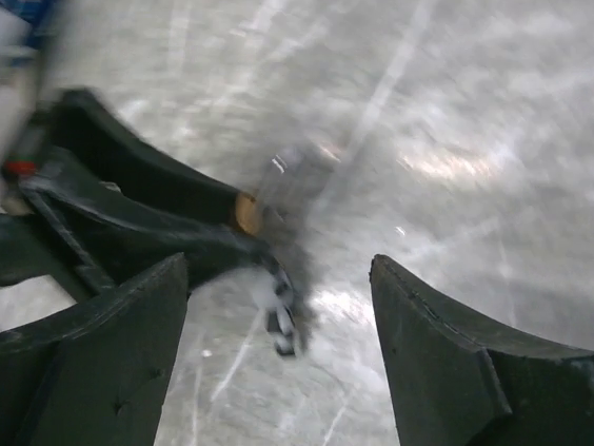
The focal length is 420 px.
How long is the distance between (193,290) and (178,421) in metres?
0.146

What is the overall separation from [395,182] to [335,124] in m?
0.051

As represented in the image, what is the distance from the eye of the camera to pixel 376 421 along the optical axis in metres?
0.218

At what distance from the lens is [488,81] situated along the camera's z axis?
18.6 cm

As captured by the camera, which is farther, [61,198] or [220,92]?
[220,92]

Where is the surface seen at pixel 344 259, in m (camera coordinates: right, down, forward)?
(0.026, 0.020, 0.230)

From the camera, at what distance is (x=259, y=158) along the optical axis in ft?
0.883

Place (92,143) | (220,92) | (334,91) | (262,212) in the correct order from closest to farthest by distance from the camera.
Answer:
(92,143), (334,91), (262,212), (220,92)

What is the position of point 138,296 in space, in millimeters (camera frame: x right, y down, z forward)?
(-40, 18, 103)

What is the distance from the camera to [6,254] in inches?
7.39

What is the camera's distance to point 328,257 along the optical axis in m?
0.237

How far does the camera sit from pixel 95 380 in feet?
0.269

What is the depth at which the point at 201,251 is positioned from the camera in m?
0.217

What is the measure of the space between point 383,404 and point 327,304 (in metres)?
0.059

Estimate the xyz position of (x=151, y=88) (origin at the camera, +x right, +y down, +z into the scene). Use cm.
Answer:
(-12.3, -11.4, 34.4)

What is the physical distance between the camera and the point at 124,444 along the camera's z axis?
0.317 ft

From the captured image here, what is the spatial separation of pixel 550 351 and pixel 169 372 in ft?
0.349

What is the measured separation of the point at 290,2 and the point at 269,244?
152 mm

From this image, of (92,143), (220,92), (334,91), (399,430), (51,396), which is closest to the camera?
(51,396)

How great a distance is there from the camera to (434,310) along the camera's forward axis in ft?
0.305

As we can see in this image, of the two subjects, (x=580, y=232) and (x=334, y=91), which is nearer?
(x=580, y=232)

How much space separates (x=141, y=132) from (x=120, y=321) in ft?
0.961

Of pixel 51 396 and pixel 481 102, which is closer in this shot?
pixel 51 396
